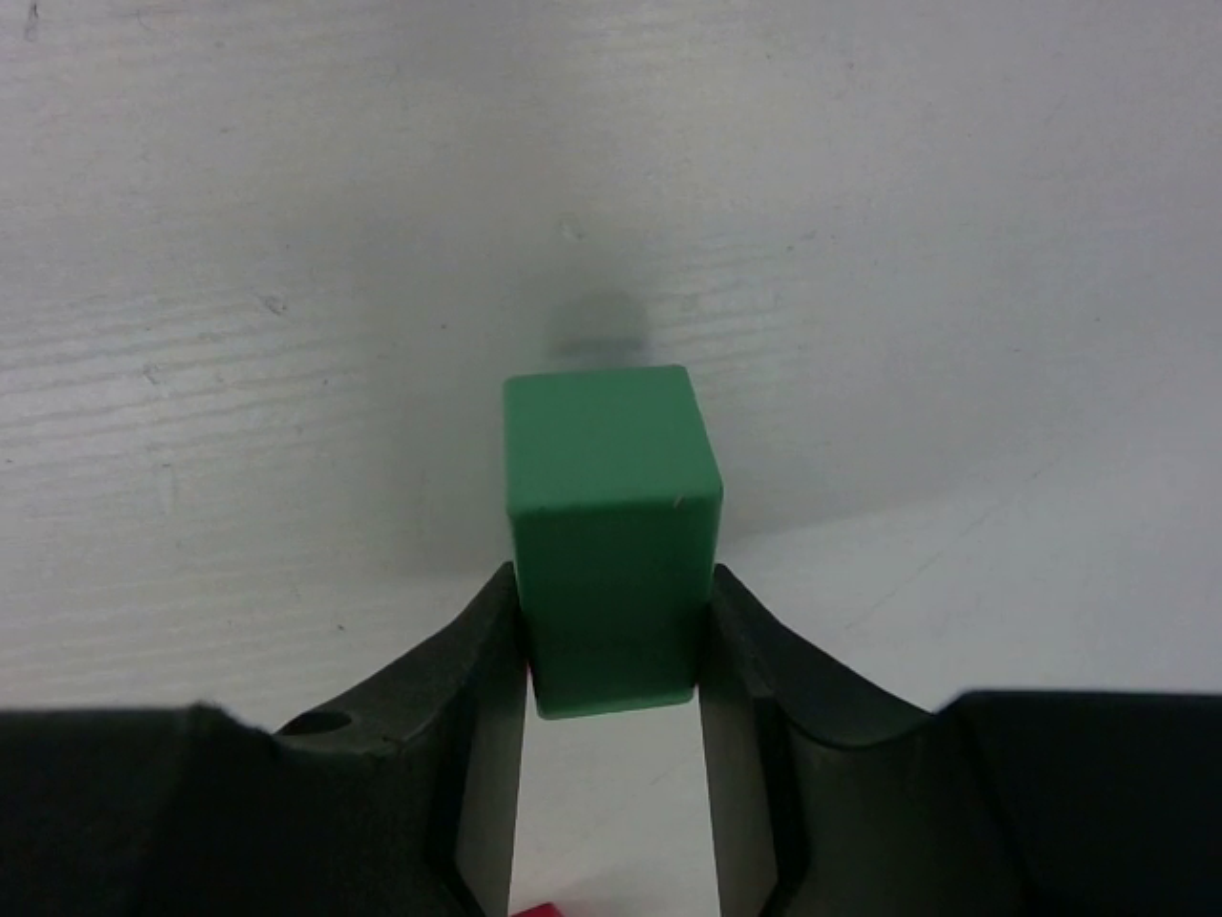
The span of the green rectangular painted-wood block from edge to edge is 3.0 centimeters.
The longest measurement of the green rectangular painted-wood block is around 6.1 centimeters.
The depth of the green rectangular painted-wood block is 10.8 centimeters.
